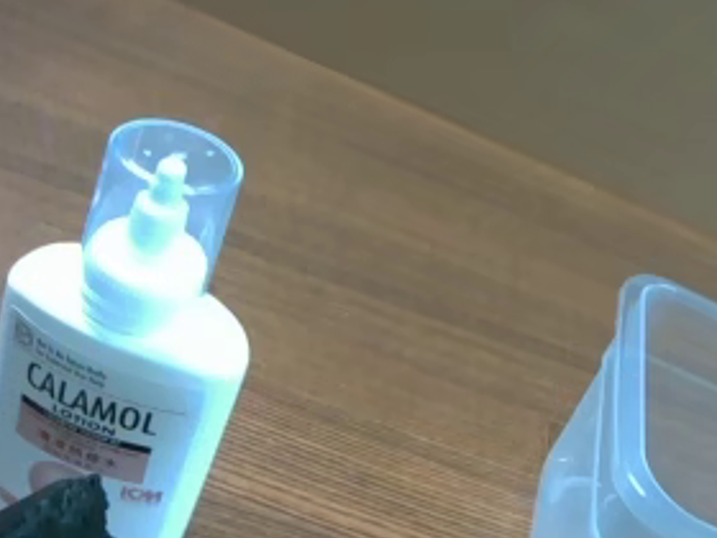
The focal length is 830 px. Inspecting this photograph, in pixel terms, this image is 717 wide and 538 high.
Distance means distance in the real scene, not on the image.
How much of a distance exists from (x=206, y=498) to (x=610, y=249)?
0.340 meters

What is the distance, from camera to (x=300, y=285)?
405 millimetres

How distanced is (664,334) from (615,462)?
0.108 m

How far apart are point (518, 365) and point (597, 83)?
260 mm

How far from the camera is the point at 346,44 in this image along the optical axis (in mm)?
598

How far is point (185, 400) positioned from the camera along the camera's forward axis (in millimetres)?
218

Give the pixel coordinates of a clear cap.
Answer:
(213,188)

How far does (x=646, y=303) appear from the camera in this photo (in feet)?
0.982

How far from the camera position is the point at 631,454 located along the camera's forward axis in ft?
0.751

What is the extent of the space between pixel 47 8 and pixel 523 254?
32.3 cm

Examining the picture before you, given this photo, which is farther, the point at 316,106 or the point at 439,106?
the point at 439,106

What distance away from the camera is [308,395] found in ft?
1.150

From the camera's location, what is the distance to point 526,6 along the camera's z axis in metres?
0.554

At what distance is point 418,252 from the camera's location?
461 mm

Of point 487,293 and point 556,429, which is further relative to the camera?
point 487,293

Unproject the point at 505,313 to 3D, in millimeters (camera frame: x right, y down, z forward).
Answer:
(79, 24, 441)

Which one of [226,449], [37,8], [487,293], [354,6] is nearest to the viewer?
[226,449]

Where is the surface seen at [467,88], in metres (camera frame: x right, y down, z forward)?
(0.080, -0.131, 0.597)
